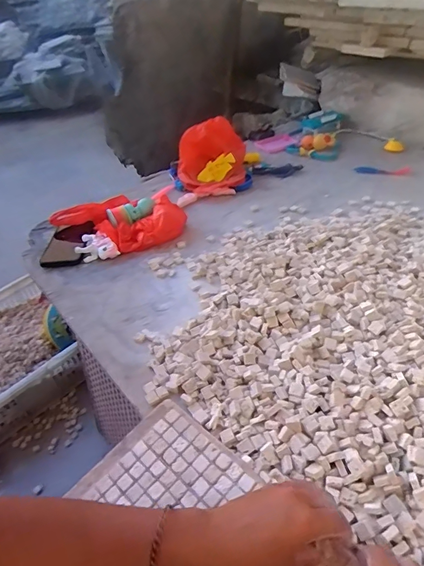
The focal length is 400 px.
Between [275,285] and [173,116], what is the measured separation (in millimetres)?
1119

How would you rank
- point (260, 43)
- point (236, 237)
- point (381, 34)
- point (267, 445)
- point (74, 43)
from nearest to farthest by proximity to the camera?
1. point (267, 445)
2. point (236, 237)
3. point (381, 34)
4. point (260, 43)
5. point (74, 43)

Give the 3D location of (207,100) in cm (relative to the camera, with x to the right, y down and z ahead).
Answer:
(-1.5, -66.4, 147.4)

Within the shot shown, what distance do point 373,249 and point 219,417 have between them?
40.2 centimetres

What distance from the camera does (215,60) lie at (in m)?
1.305

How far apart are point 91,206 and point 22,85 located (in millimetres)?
1948

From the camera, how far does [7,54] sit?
6.968ft

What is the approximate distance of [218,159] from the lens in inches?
37.91

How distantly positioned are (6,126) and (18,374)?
1.727 metres

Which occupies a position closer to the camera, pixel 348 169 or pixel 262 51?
pixel 348 169

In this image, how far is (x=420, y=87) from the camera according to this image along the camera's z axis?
3.350 feet

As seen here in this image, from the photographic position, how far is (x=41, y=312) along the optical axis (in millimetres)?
1285

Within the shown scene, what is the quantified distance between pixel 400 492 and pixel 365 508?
0.129 ft

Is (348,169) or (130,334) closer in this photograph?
(130,334)

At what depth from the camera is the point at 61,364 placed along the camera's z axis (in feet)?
3.533

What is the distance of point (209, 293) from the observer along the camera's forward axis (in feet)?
2.249

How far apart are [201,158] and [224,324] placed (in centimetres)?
49.9

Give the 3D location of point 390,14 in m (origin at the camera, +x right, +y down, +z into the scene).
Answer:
(0.374, -0.562, 0.850)

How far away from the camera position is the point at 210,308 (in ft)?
2.124

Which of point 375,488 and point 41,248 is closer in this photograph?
point 375,488

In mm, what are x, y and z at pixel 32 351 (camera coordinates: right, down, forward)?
(-479, 184, 1081)

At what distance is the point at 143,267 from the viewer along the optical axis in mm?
761

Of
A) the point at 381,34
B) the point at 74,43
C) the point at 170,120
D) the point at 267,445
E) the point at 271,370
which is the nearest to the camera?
the point at 267,445
